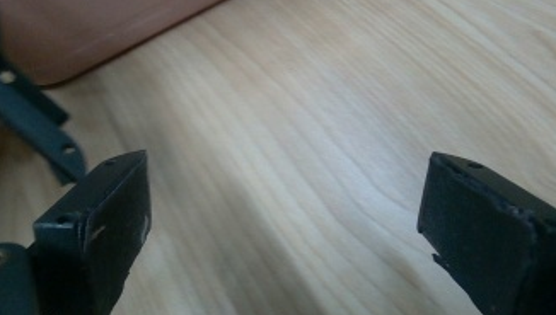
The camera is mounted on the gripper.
Q: distance between the spot at (75, 19) and the spot at (502, 240)? In cm, please. Answer in JSON.

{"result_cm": 18.4}

quick check: the spot at (502, 240) or the spot at (476, 2) closer to cam? Answer in JSON.

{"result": "spot at (502, 240)"}

The spot at (137, 273) is how far from the camera? In cm, please. Answer in JSON.

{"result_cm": 13.1}

What's the depth of the spot at (248, 194) in this frame? In cm, please. Answer in JSON.

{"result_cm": 14.2}

What distance separates the spot at (234, 41) from the camera? In cm, please. Answer in JSON.

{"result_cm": 18.8}

